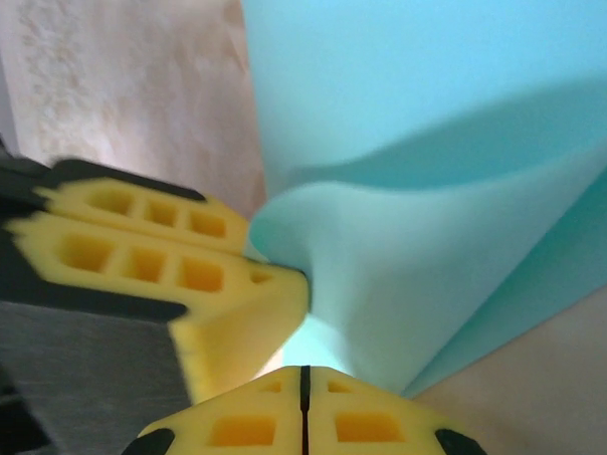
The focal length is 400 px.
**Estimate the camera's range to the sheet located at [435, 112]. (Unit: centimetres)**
~7.3 cm.

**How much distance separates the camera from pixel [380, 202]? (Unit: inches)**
~3.2 in.

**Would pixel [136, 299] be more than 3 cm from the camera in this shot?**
Yes.

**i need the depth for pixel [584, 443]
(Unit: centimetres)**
~6.3 cm.

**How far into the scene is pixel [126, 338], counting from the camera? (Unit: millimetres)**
~72 mm.

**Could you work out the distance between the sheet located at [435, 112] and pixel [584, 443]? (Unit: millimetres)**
~61 mm.

